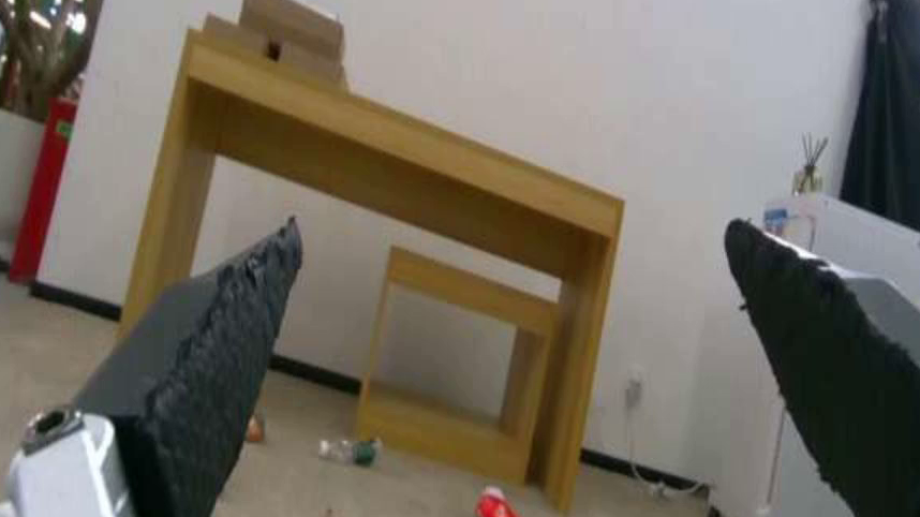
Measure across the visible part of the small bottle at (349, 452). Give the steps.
True span ≈ 16.1 cm
Edge pixels: (318, 452), (380, 452)
Span in the image = 380 − 318 = 62 px
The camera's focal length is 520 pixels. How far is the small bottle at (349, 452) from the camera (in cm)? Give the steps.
Depth = focal length × true span / span in the image = 520 × 16.1 / 62 = 135.0 cm
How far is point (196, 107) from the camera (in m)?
1.48
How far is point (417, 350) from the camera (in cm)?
208.9
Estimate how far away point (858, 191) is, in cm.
244.3
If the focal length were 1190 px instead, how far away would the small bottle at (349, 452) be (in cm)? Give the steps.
Depth = focal length × true span / span in the image = 1190 × 16.1 / 62 = 309.0 cm
